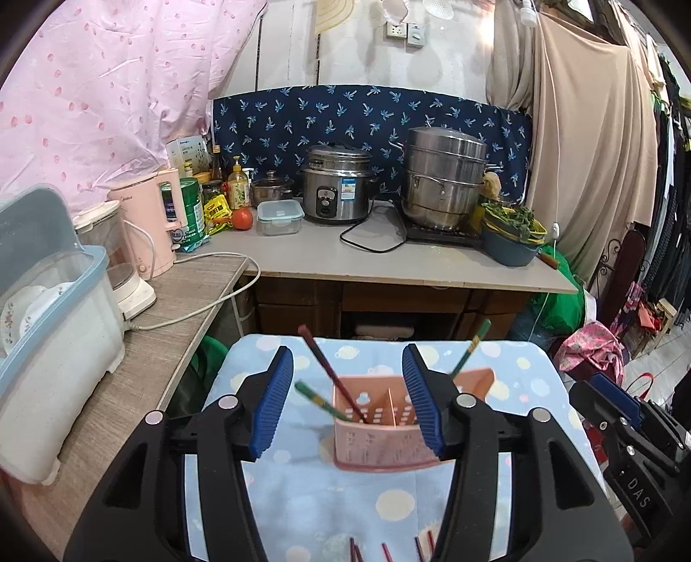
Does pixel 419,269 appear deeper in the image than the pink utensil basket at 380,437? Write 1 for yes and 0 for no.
1

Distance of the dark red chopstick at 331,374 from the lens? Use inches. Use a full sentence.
The z-distance from the camera to the dark red chopstick at 331,374 is 9.9 in.

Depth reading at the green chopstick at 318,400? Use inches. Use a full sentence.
The picture puts the green chopstick at 318,400 at a depth of 7.7 in.

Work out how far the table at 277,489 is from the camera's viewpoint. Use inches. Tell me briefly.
The camera depth at the table at 277,489 is 10.3 in.

